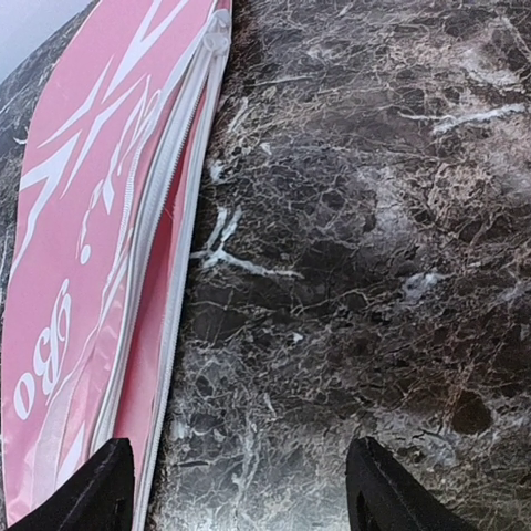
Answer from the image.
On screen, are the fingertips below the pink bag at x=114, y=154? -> Yes.
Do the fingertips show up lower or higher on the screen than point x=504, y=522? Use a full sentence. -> In the photo, the fingertips appear higher than point x=504, y=522.
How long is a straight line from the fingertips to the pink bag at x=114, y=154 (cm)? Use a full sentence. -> Distance from the claw tips to the pink bag is estimated at 20.2 centimeters.
